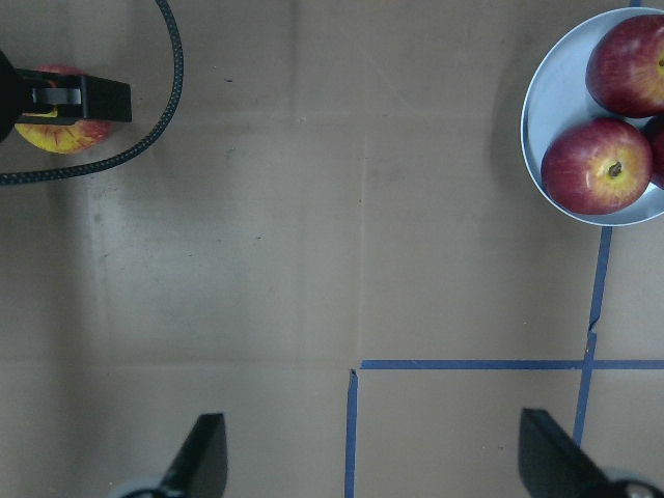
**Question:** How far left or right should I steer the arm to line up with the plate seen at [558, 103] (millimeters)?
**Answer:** Right by 183 mm

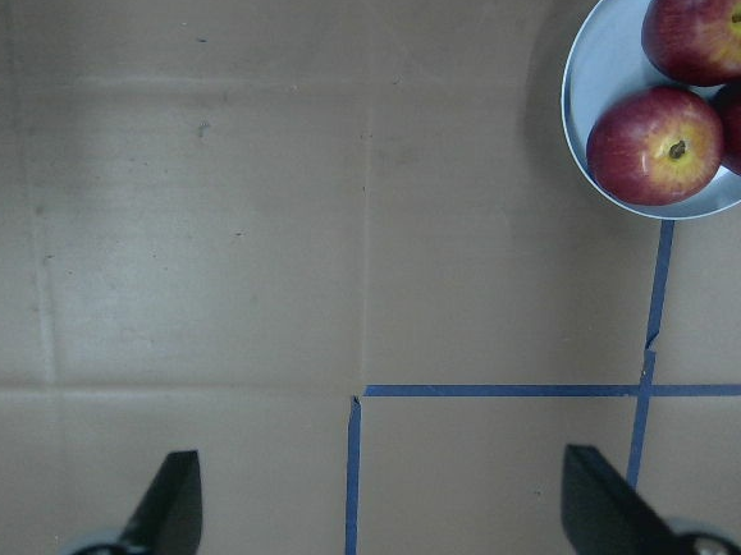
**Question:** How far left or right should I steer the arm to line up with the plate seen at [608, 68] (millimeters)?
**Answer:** Right by 181 mm

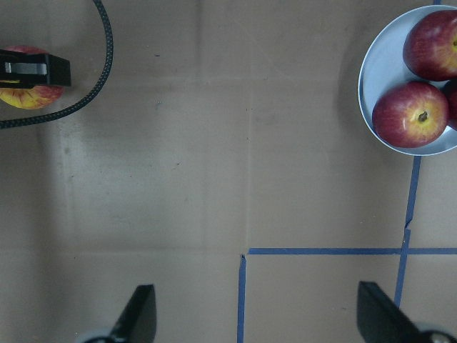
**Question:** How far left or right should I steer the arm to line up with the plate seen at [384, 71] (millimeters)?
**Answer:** Right by 183 mm

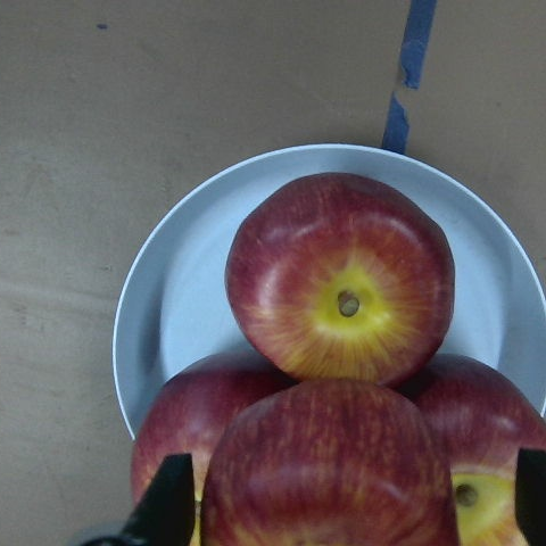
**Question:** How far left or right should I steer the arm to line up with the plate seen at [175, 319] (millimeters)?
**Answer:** Left by 74 mm

